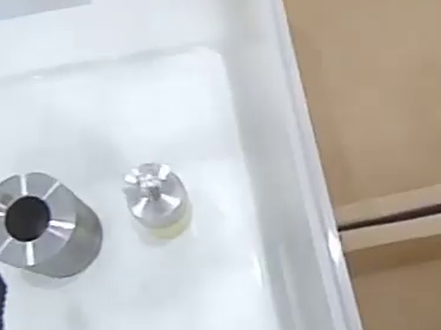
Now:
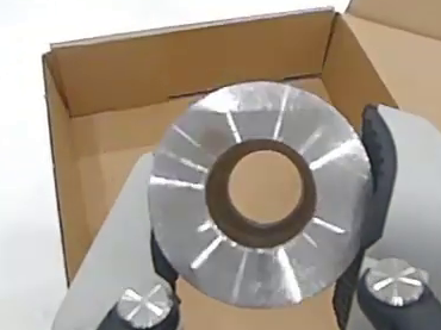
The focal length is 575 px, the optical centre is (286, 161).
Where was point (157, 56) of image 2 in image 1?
out of view
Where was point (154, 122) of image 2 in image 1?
out of view
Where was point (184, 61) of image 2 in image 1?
out of view
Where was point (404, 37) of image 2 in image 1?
out of view
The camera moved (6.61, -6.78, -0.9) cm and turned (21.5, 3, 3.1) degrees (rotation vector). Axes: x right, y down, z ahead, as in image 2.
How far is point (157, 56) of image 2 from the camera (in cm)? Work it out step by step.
In image 1: out of view, so can't triangulate
Estimated depth ≈ 41.0 cm
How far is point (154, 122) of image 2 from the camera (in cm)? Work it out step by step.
In image 1: out of view, so can't triangulate
Estimated depth ≈ 43.2 cm
